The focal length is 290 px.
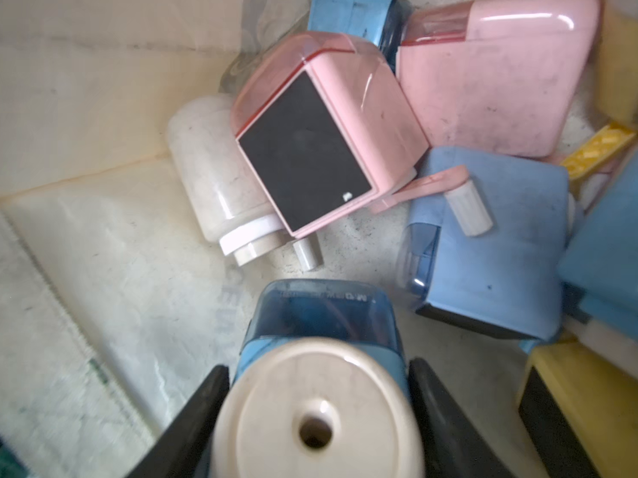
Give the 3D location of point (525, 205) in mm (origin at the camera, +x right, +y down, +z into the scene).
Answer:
(95, -15, 136)

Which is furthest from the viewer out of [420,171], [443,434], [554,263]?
[420,171]

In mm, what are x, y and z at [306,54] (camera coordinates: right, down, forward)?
(-5, -64, 103)

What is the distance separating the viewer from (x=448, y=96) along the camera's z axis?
5.46 inches

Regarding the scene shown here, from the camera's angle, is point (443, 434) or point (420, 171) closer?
point (443, 434)

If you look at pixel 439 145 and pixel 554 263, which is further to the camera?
pixel 439 145

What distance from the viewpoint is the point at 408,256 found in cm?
15.6

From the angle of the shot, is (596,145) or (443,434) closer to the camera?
(443,434)

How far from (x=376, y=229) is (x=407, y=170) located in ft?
0.235

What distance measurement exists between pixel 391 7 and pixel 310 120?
0.084 metres

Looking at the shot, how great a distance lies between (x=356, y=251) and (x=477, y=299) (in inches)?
3.10

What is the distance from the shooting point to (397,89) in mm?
139

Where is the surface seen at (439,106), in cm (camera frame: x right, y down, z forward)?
(6.0, -6.2, 14.2)

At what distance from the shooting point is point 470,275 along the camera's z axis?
0.132m

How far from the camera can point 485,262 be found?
132 millimetres

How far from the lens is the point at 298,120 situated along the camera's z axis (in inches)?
4.38

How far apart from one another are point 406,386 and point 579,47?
5.36 inches

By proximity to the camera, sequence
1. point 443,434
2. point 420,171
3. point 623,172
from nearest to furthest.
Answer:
1. point 443,434
2. point 623,172
3. point 420,171

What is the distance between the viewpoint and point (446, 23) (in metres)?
0.129

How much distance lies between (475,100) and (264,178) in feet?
0.344

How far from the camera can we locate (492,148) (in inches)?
5.61

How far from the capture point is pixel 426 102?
0.470 feet

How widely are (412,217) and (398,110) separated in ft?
0.165
